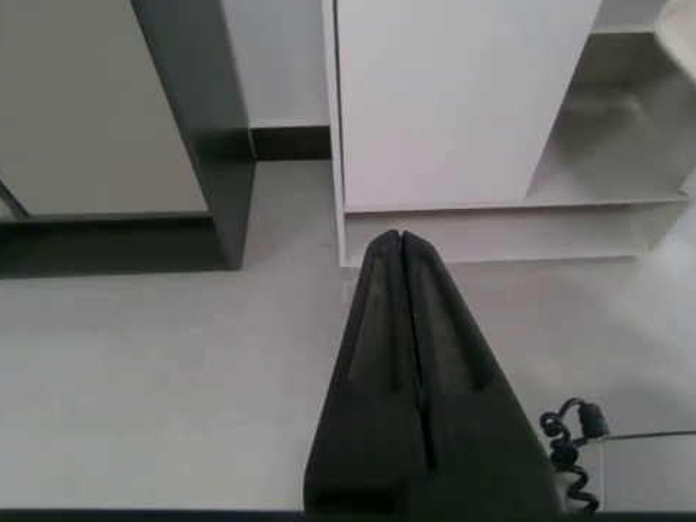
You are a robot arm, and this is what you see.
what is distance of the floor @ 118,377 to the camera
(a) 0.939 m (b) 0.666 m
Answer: b
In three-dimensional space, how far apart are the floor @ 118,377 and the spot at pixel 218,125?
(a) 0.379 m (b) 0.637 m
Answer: a
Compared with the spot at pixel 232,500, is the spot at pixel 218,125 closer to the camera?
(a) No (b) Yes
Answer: a
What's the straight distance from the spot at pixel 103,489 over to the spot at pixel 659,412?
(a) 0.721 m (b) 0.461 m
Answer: a
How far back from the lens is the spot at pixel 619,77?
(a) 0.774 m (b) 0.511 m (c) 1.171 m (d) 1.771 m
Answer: a
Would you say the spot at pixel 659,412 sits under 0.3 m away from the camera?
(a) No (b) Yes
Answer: a
